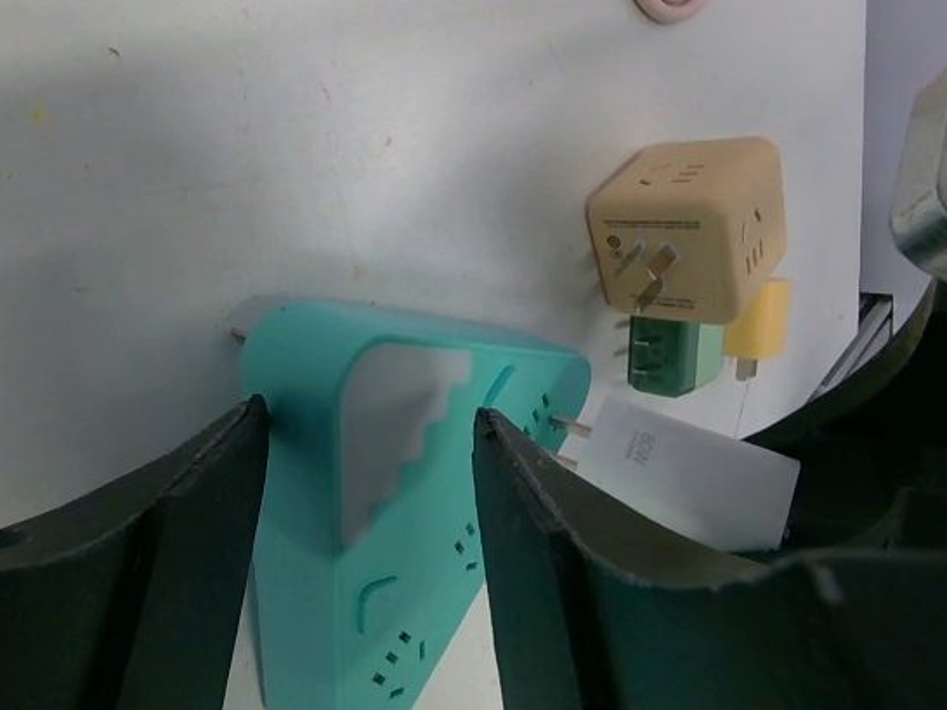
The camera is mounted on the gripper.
Is the green plug located at a straight-line distance of at most 10 centimetres from the gripper's fingertips?
(1) Yes
(2) No
(2)

In the picture, would the teal power strip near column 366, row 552 be moved right or left to get to the green plug?
(1) right
(2) left
(1)

Imagine the robot picked up the green plug and placed it at the teal power strip. Would it have moved the object closer to the camera or farther from the camera?
(1) closer
(2) farther
(1)

To get to the green plug, what vertical direction in the photo does the teal power strip need to move in?
(1) up
(2) down
(1)

